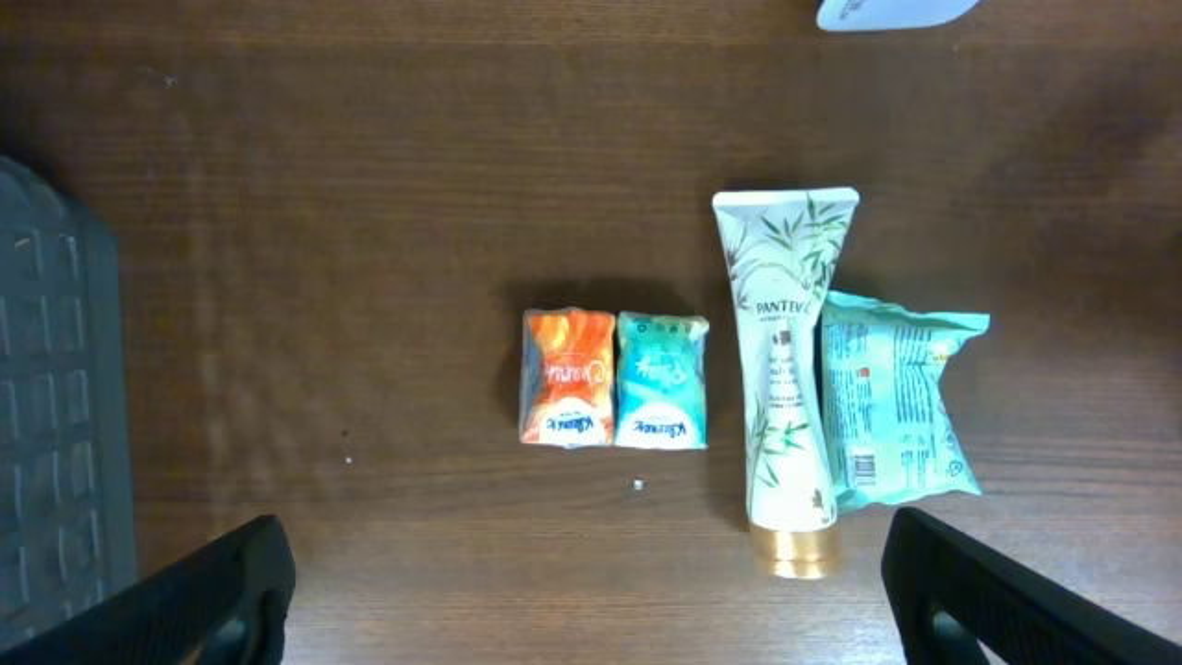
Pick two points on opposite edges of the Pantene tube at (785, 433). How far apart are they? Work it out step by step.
Physical size ~ 20.8 cm
Endpoints: (785, 191), (785, 575)
Size in pixels = 575 - 191 = 384 px
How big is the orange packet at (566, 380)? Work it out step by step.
Physical size ~ 7.5 cm
Endpoints: (566, 309), (566, 446)
Size in pixels = 446 - 309 = 137 px
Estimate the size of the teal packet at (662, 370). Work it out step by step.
Physical size ~ 7.2 cm
Endpoints: (661, 447), (663, 316)
Size in pixels = sqrt((663 - 661)**2 + (447 - 316)**2) = 131 px
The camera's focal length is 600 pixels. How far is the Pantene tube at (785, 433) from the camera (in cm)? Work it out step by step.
Distance = focal length * physical size / size in pixels = 600 * 20.8 / 384 = 32.5 cm
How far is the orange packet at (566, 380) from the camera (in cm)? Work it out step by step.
Distance = focal length * physical size / size in pixels = 600 * 7.5 / 137 = 32.8 cm
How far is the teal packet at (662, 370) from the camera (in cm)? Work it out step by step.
Distance = focal length * physical size / size in pixels = 600 * 7.2 / 131 = 33.0 cm
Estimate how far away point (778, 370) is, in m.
0.311
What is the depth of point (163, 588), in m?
0.069
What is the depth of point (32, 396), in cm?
27.0
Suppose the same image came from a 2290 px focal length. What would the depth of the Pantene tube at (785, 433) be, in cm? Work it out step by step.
Distance = focal length * physical size / size in pixels = 2290 * 20.8 / 384 = 124.0 cm
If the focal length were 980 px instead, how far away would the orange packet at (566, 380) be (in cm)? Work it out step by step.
Distance = focal length * physical size / size in pixels = 980 * 7.5 / 137 = 53.6 cm
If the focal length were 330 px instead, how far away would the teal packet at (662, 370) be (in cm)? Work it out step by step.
Distance = focal length * physical size / size in pixels = 330 * 7.2 / 131 = 18.1 cm
